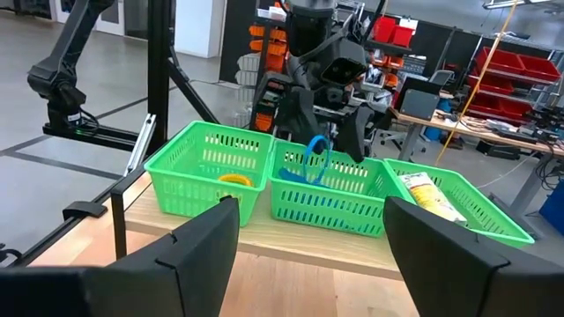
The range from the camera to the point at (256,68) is 255 cm.
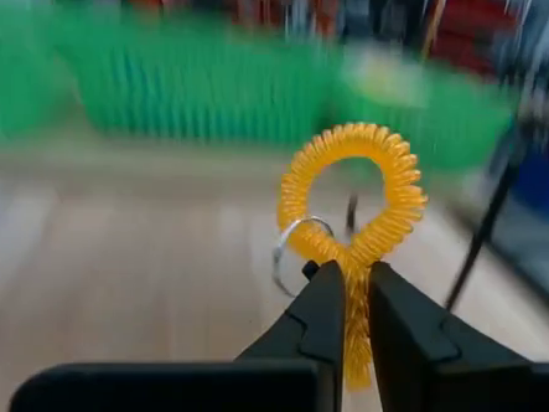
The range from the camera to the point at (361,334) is 9 cm.
